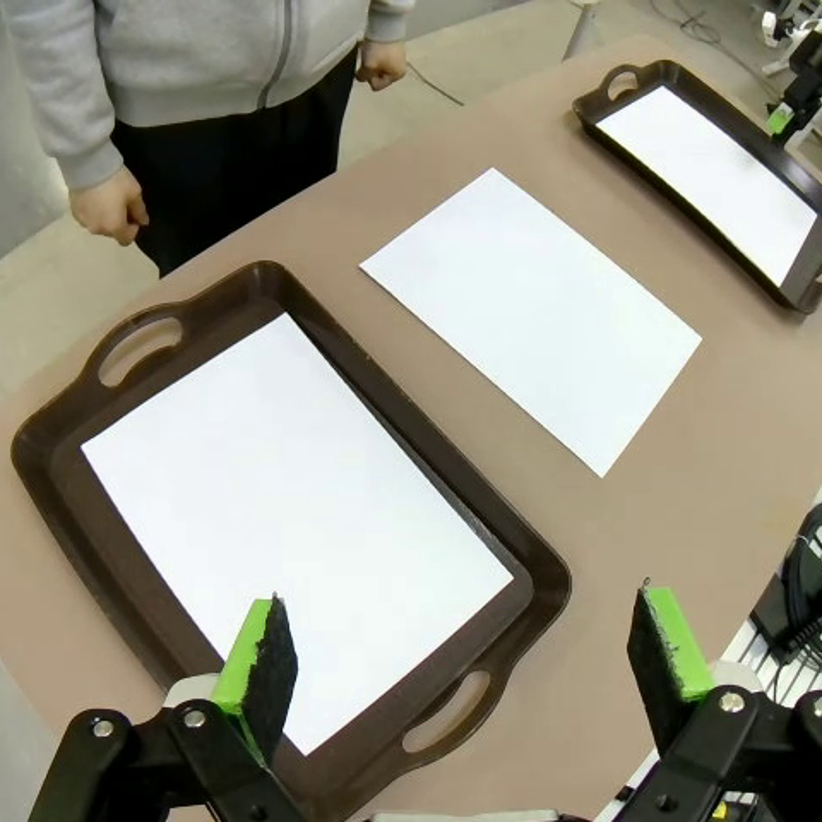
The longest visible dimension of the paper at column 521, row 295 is 29.2cm.
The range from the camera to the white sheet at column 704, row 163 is 73.3cm.
